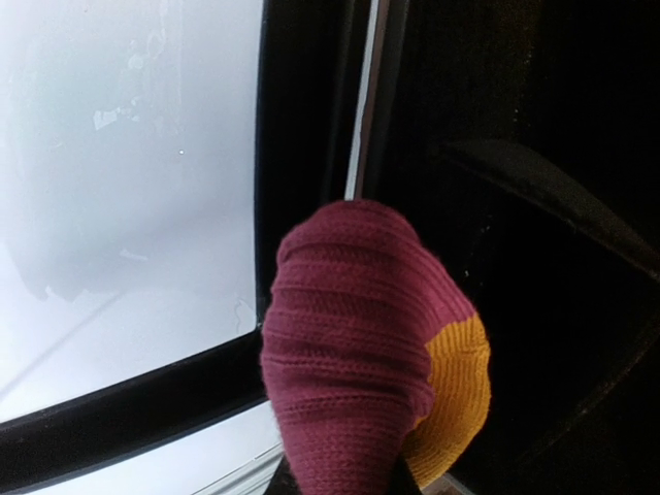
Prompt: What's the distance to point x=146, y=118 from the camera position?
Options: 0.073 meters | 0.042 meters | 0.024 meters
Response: 0.073 meters

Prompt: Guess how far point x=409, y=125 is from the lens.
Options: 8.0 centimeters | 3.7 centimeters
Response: 8.0 centimeters

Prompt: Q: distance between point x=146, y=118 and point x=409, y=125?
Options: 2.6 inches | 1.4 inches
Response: 2.6 inches

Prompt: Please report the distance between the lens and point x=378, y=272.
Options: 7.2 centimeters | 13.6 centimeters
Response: 7.2 centimeters

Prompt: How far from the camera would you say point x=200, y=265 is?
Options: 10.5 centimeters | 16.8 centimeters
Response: 10.5 centimeters

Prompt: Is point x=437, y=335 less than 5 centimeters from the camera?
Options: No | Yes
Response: No

